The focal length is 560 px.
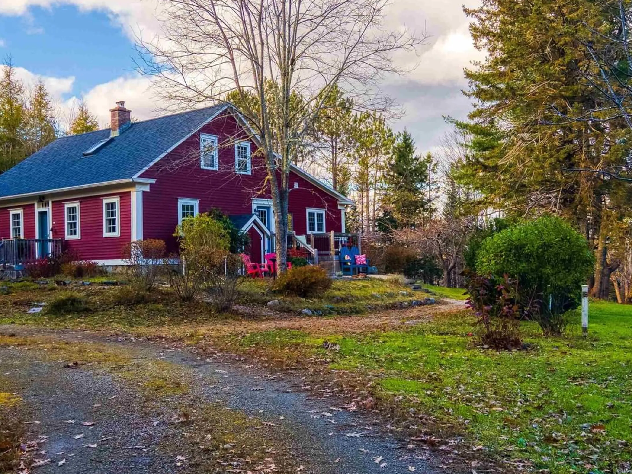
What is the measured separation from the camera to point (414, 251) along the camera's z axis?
31.1m

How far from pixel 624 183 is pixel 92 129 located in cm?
4226

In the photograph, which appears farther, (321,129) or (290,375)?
(321,129)

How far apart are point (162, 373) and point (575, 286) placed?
25.9ft

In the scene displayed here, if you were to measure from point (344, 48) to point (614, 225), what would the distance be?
443 inches

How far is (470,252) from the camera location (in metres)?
14.1

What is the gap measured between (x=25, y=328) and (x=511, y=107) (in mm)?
18053

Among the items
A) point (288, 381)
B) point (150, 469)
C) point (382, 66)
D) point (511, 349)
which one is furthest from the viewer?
point (382, 66)

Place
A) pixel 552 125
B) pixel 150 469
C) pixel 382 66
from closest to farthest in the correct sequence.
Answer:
pixel 150 469, pixel 552 125, pixel 382 66

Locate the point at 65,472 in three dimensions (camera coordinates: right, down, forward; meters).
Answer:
(-1.92, 1.82, 4.38)

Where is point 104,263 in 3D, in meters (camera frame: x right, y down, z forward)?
(-8.26, 1.05, 22.47)

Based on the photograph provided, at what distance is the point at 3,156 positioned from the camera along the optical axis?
41.1 m

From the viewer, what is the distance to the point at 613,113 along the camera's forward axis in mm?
18081

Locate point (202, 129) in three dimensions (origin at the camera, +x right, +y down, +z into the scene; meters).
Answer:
(-4.67, -4.46, 23.73)

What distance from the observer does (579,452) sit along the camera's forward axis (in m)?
4.58

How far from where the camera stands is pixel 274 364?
835 cm

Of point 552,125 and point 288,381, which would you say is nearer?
point 288,381

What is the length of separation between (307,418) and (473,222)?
2611 cm

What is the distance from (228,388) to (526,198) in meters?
17.9

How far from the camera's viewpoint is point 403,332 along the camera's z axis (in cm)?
1142

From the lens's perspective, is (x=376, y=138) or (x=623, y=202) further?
(x=376, y=138)

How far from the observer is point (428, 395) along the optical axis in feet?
20.8

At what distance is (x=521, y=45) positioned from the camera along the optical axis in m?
20.7
